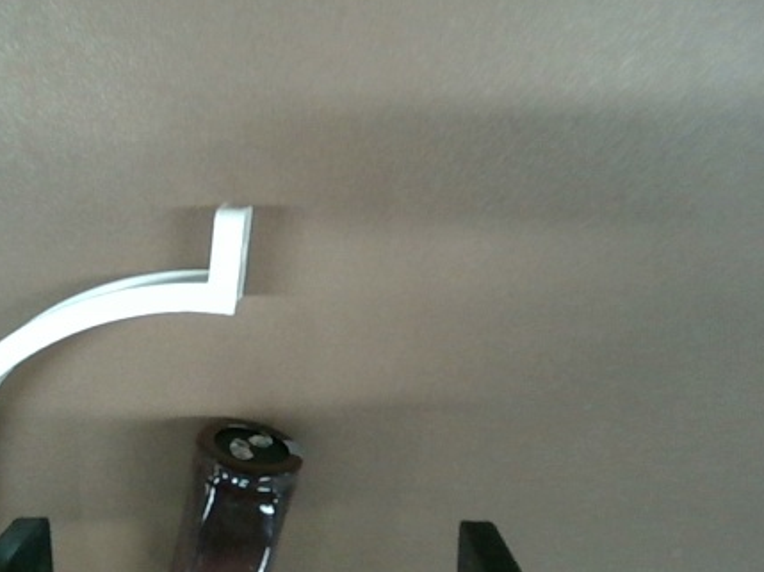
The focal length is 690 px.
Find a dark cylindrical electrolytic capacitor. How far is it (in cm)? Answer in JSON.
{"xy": [246, 464], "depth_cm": 18.0}
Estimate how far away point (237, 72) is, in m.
0.18
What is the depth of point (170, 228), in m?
0.19
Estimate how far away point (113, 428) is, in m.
0.20
